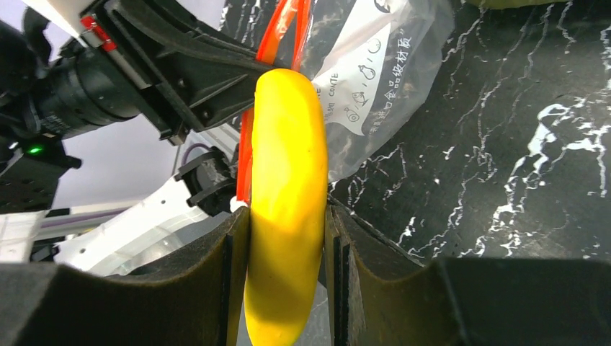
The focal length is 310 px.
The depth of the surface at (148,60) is 19.6 cm.
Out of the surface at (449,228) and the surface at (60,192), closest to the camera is the surface at (449,228).
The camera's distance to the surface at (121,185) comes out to 70.1 cm.
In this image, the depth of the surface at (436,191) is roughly 36.2 cm.
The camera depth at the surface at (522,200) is 30.7 cm.
